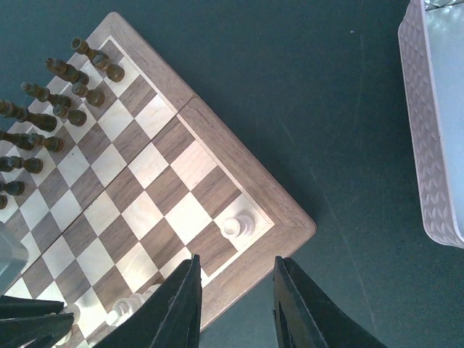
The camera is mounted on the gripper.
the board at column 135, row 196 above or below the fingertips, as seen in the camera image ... above
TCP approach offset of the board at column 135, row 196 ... 5.3 inches
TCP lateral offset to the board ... left: 3.3 inches
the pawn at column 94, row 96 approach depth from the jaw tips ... 7.6 inches
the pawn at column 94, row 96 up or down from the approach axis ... up
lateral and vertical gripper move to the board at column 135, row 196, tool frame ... left: 3.3 inches, down: 2.0 inches
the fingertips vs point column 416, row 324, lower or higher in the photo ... higher
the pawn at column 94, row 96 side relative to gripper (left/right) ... left
